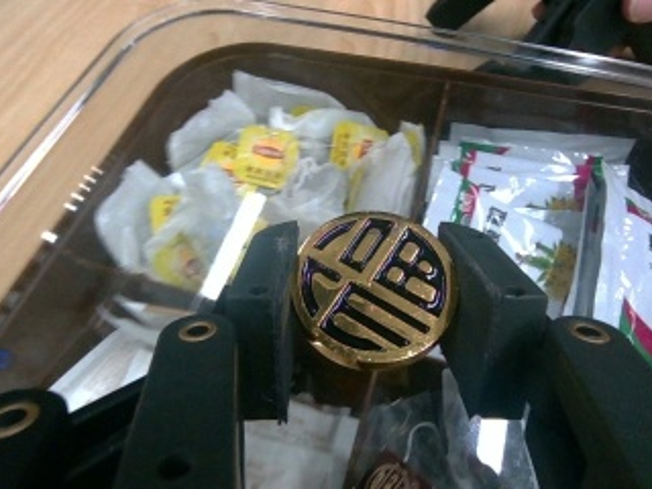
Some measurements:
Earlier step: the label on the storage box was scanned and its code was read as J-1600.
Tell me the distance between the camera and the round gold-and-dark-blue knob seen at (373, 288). about 9.6 centimeters
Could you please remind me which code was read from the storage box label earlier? J-1600
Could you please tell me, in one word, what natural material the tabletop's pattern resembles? Wood
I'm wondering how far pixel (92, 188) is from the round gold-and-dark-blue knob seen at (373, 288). about 13.5 centimeters
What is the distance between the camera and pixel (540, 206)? about 18.3 centimeters
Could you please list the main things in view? Tea bags, sachets, a round knob, a compartment box, gripper jaws and a table
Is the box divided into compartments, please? Yes, it is.
